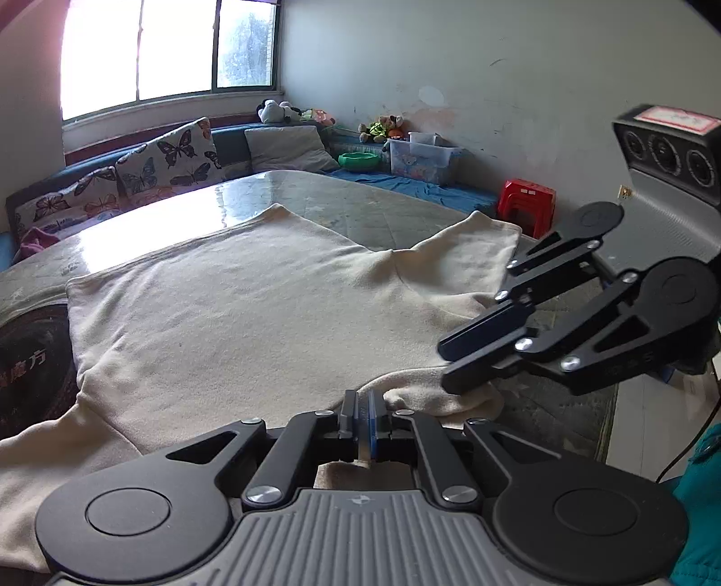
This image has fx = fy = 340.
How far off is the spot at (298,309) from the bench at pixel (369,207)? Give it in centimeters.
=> Approximately 29.3 cm.
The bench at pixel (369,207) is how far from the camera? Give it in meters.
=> Approximately 0.489 m.
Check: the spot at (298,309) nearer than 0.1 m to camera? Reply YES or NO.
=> NO.
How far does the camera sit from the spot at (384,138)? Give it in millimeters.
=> Approximately 2183 mm.
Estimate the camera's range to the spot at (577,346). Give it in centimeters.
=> Approximately 12.8 cm.
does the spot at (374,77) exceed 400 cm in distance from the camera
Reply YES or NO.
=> NO.
